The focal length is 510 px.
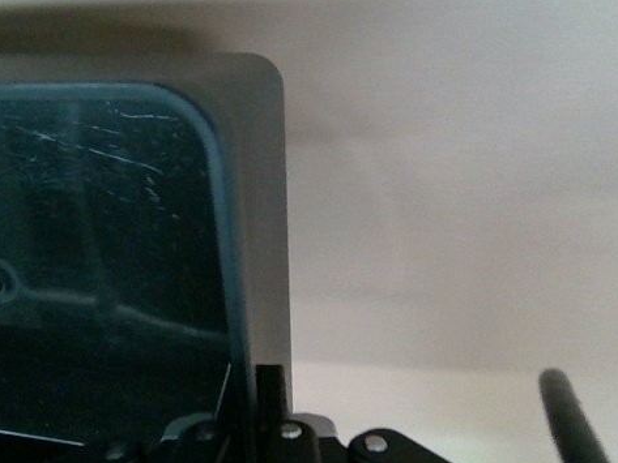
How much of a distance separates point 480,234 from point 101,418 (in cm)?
23.5

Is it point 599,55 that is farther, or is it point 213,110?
point 599,55

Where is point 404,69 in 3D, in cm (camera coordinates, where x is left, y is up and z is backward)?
(-4.9, 8.4, -26.1)

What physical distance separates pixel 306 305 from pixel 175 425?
185 mm

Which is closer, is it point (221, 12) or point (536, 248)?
point (221, 12)

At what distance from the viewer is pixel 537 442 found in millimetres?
414

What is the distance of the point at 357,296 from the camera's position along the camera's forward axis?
0.350m

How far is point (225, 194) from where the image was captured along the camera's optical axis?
0.110 meters

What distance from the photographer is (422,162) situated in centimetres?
28.9

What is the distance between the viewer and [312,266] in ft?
1.108

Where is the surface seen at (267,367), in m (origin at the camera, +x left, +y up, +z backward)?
(0.013, -0.041, -0.154)

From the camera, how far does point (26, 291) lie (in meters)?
0.244

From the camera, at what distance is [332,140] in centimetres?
28.7

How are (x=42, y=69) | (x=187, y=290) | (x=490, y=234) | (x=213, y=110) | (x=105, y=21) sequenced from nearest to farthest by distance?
1. (x=213, y=110)
2. (x=42, y=69)
3. (x=187, y=290)
4. (x=105, y=21)
5. (x=490, y=234)

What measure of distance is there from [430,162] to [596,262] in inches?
4.94

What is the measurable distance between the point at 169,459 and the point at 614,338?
33.6cm

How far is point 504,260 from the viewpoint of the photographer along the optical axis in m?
0.322
